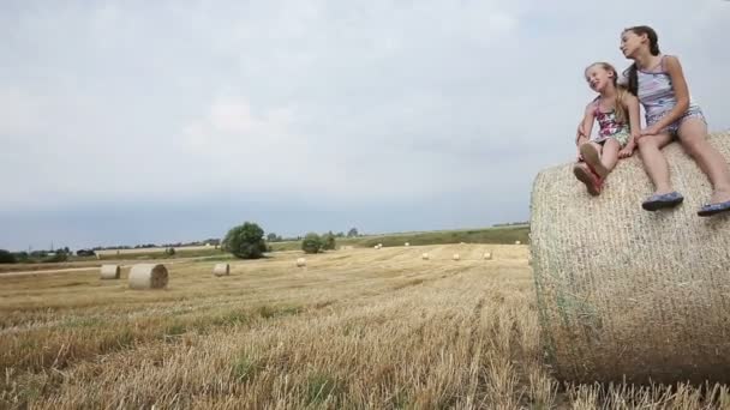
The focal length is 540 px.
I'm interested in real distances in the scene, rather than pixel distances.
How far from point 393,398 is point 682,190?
2291mm

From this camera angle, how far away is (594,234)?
11.7 feet

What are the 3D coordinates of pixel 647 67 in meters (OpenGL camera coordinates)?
(2.07, 1.01, -3.94)

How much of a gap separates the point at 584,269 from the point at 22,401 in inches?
142

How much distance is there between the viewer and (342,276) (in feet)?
68.3

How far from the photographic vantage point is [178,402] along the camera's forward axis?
305cm

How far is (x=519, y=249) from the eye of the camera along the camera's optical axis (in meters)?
35.7

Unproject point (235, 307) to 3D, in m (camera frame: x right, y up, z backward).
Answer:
(-2.23, -1.77, -9.30)

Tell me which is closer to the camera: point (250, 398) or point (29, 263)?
point (250, 398)

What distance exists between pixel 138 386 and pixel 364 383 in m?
1.45

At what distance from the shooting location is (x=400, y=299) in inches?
386

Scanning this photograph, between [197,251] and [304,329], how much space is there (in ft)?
191

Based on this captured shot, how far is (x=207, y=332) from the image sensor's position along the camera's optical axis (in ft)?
21.7

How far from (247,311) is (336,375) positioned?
5.32 meters

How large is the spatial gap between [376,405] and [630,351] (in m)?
1.68

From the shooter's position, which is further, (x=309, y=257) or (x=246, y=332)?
(x=309, y=257)

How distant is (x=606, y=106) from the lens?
4.15 m

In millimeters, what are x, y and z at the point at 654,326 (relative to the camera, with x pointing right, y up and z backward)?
(1795, -754, -3332)

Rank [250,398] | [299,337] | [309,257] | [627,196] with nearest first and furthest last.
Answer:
1. [250,398]
2. [627,196]
3. [299,337]
4. [309,257]

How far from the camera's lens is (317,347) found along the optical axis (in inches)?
181

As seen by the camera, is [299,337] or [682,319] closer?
[682,319]

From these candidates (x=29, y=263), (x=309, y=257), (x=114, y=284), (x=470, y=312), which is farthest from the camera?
(x=309, y=257)

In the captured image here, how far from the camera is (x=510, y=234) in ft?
181
